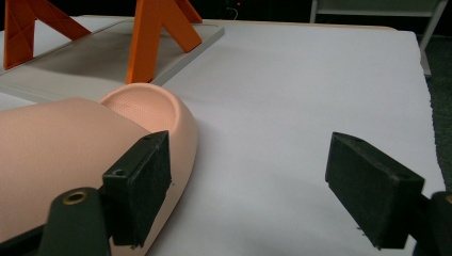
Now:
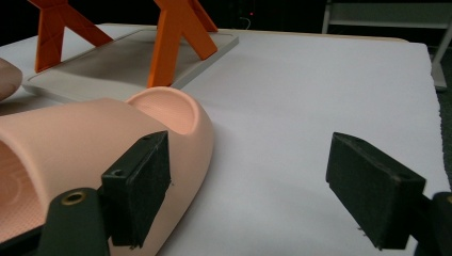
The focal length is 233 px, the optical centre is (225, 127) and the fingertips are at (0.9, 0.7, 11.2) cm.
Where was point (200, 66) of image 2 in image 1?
[184, 59]
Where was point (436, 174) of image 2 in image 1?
[429, 168]
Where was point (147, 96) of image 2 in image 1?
[124, 94]
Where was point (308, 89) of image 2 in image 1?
[297, 81]
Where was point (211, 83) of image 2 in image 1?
[195, 77]
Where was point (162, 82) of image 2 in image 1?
[142, 78]
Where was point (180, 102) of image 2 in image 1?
[160, 100]
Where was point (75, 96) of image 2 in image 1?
[48, 95]
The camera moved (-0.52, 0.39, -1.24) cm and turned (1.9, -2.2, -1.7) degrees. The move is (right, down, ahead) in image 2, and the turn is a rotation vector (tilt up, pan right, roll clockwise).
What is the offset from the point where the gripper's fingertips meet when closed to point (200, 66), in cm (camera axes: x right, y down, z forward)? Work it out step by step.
Match in image 1: (184, 59)
Lens distortion: small
Without the rotation = (184, 59) rotated by (-1.9, 2.2, 1.7) degrees = (195, 67)
Parallax in x = 195 - 200 = -5 px, too small to triangulate
Depth by eye ~ 31.5 cm
Right of the camera = (x - centre x) * depth / focal length = (200 - 225) * 31.5 / 233 = -3.4 cm
Down from the camera = (y - centre y) * depth / focal length = (66 - 127) * 31.5 / 233 = -8.2 cm
From the fingertips = (right, down, depth) - fingertips = (-3.4, -8.2, 31.5) - (0.9, 0.7, 11.2) = (-4.3, -8.9, 20.3) cm
Would the fingertips close on that exact spot? no
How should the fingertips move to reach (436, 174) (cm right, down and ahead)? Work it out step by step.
Match in image 1: (429, 168)
Lens distortion: small
Without the rotation = (429, 168) rotated by (-1.9, 2.2, 1.7) degrees = (445, 184)
Parallax in y = 184 - 174 = 10 px
Pixels from centre = 184 - 127 = 57 px
Depth = (focal length * move down - pixels from centre * move ahead) / parallax = (233 * 0.39 - 57 * (-1.24)) / 10 = (90.87 - (-70.68)) / 10 = 161.55 / 10 = 16.2 cm
Right of the camera = (x - centre x) * depth / focal length = (436 - 225) * 16.2 / 233 = 14.7 cm
Down from the camera = (y - centre y) * depth / focal length = (174 - 127) * 16.2 / 233 = 3.3 cm
From the fingertips = (right, down, depth) - fingertips = (14.7, 3.3, 16.2) - (0.9, 0.7, 11.2) = (13.8, 2.6, 5.0) cm
Would the fingertips close on that exact spot? no
